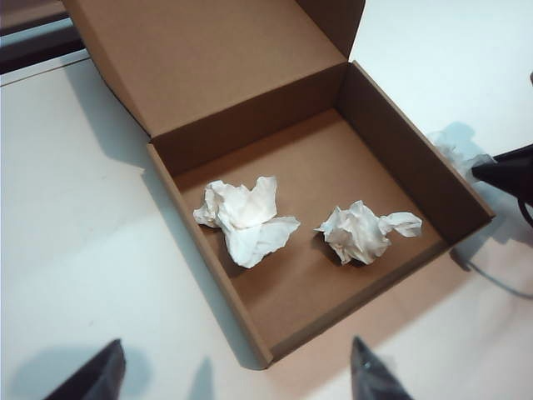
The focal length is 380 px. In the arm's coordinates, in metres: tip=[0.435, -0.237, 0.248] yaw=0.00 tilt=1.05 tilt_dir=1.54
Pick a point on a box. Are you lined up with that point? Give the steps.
Box: pixel (243, 89)
Where the gripper would land if lowered vertically: below the picture
Offset right in the picture: about -0.012 m
Offset up in the picture: about 0.232 m
Picture right, in the arm's axes = (cos(yaw), sin(yaw)) = (cos(0.00), sin(0.00)) = (1.000, 0.000)
Picture up, in the arm's axes = (-sin(yaw), cos(yaw)) = (0.000, 1.000)
Move = offset right * picture right + offset up * picture up = -0.012 * (1.000, 0.000) + 0.232 * (0.000, 1.000) = (-0.012, 0.232) m
Goal = tip + move = (0.435, -0.237) + (-0.012, 0.232) = (0.423, -0.005) m
Length of the move = sqrt((-0.012)^2 + 0.232^2) = 0.232 m
Lined up (within 0.02 m)? 0.232 >= 0.02, so no
